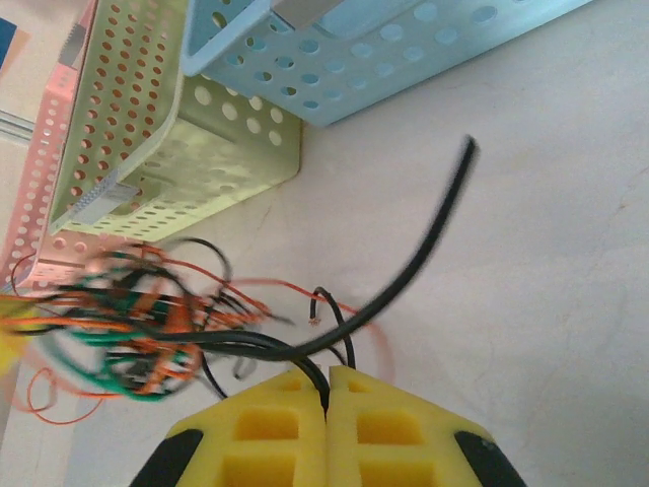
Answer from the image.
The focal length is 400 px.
Between the spot at pixel column 646, row 273 and the spot at pixel column 310, row 252, the one closer to the camera is the spot at pixel column 646, row 273.
The Euclidean distance from the spot at pixel column 626, row 61 to the spot at pixel column 310, row 252 measures 14.9 centimetres.
In this photo, of the spot at pixel column 351, row 409 and the spot at pixel column 626, row 61, the more distant one is the spot at pixel column 626, row 61.
The distance between the camera and the spot at pixel column 18, row 195 comes out to 47.0 centimetres.
